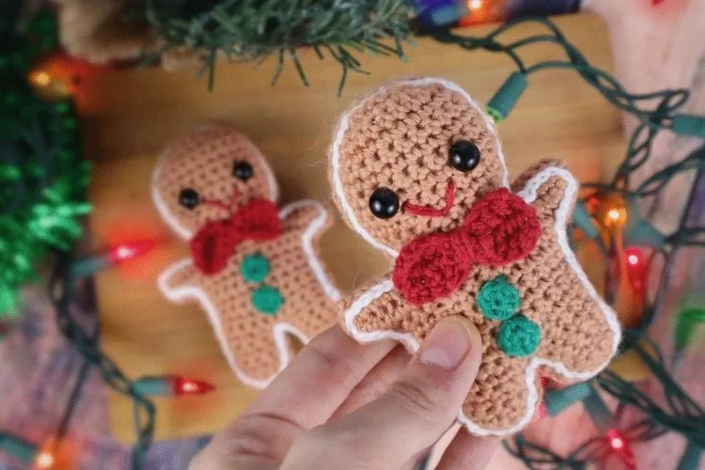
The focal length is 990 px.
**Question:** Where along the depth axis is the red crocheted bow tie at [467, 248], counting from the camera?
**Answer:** Approx. 0.315 metres

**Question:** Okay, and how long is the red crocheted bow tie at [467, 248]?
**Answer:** Approx. 0.050 metres

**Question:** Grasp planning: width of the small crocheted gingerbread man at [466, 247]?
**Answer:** Approx. 0.088 metres

